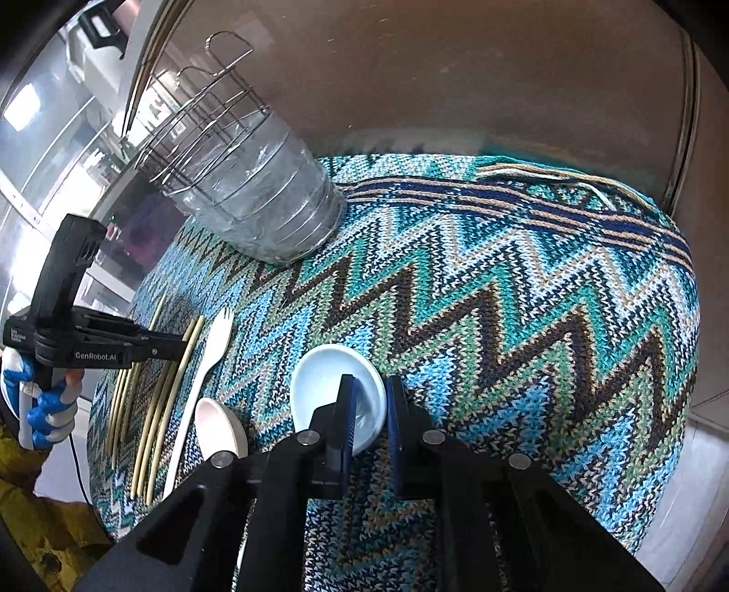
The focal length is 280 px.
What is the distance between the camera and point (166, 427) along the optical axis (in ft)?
0.582

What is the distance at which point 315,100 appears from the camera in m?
0.204

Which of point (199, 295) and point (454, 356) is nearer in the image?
point (454, 356)

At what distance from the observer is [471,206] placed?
0.152 metres

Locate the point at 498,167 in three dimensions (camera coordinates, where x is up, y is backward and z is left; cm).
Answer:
(9.8, -16.1, -8.8)

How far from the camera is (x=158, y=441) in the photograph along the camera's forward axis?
170 mm

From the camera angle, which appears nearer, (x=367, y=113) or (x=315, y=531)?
(x=315, y=531)

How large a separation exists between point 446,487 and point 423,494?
10 millimetres

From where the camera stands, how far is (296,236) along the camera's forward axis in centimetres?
16.9

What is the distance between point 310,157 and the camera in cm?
15.7

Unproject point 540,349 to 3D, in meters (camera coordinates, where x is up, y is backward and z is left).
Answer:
(-0.016, -0.101, -0.071)

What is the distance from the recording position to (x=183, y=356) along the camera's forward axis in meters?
0.200

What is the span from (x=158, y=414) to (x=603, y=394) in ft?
1.014

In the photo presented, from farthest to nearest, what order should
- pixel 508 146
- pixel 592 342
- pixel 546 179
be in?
1. pixel 508 146
2. pixel 546 179
3. pixel 592 342

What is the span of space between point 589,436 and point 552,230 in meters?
0.103

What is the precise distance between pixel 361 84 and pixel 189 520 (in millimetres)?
268

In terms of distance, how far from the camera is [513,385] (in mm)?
100

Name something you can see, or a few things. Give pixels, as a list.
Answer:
- kettle (98, 33)
